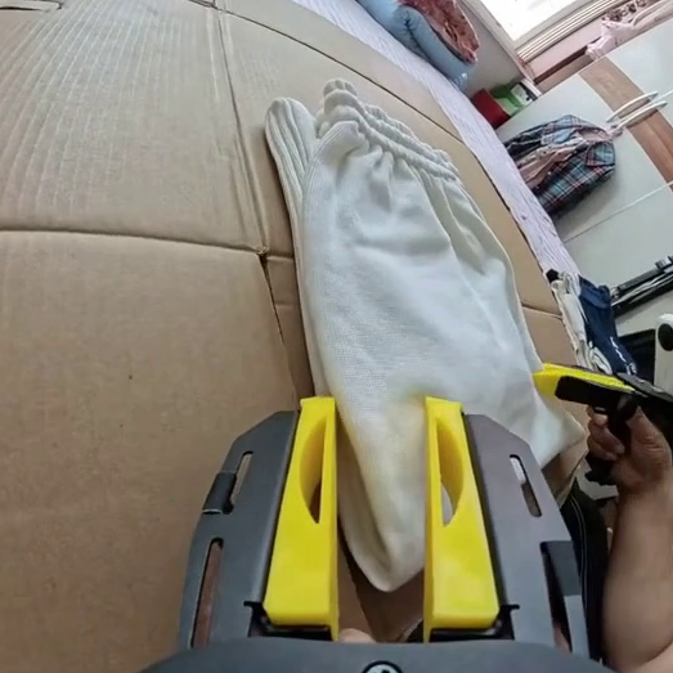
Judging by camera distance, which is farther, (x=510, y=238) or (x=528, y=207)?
(x=528, y=207)

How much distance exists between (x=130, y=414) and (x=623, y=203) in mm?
2965

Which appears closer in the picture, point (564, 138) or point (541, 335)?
point (541, 335)

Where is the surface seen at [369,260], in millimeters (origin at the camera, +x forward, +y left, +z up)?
(278, -25, 59)

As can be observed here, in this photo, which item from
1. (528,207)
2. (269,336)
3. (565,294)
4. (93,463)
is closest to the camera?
(93,463)

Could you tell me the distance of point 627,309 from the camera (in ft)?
6.494

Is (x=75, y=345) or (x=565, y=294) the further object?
(x=565, y=294)

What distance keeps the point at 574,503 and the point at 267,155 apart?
67.8 cm

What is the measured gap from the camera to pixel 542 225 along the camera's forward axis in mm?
1445

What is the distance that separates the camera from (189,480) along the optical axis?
177mm

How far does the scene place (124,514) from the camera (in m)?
0.149

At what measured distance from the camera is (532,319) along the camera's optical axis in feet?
2.129

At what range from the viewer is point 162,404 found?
188 millimetres

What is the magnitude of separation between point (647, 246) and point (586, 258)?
0.469m

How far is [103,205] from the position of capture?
0.219 metres

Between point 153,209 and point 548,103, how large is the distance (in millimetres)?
3400

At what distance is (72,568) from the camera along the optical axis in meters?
0.121

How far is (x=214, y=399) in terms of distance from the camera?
0.685ft

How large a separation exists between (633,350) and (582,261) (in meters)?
0.789

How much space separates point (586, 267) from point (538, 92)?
1.657 metres

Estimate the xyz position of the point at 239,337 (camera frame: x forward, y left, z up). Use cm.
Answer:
(24.0, 6.4, 0.0)

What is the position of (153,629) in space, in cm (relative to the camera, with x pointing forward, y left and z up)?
(12.6, 9.4, -13.6)

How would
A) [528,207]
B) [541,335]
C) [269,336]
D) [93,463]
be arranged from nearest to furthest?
[93,463], [269,336], [541,335], [528,207]
